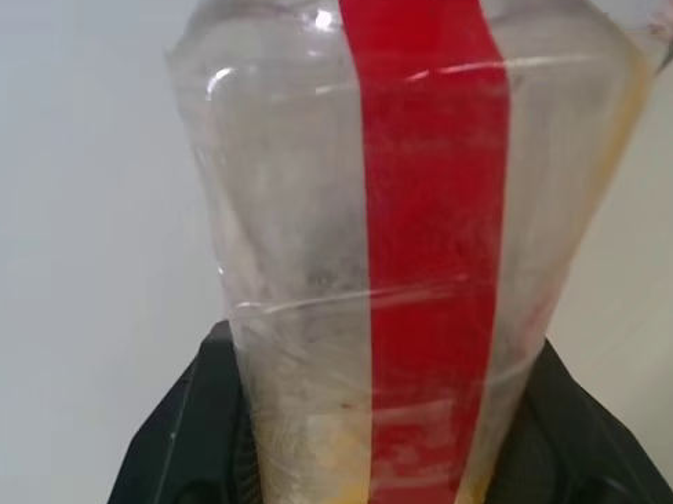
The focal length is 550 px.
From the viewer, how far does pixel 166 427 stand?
0.199 ft

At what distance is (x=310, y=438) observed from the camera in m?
0.07

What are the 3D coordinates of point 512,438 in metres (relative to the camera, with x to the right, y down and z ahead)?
(0.022, 0.023, 0.066)

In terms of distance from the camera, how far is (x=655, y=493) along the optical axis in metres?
0.06

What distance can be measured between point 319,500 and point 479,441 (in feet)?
0.07

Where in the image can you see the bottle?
(413,222)

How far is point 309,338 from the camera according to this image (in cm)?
6.2

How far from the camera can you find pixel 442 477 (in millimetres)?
68

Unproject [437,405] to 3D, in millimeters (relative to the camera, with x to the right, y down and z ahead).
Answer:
(12, 18, 64)

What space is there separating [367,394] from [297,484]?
0.02 m

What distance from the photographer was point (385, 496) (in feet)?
0.23

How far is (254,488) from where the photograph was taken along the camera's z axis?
2.63 inches

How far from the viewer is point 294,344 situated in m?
0.06
